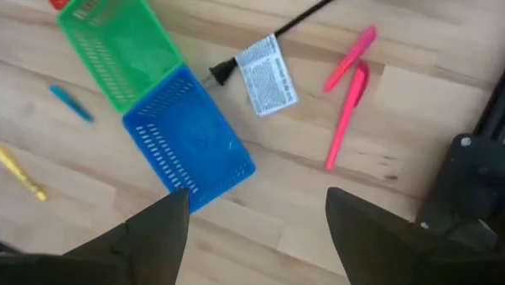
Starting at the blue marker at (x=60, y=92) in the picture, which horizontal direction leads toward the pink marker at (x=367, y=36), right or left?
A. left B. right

B

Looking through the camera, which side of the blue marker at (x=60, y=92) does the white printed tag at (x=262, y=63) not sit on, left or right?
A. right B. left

B

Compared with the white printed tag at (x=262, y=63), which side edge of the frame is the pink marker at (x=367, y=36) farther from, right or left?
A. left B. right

A

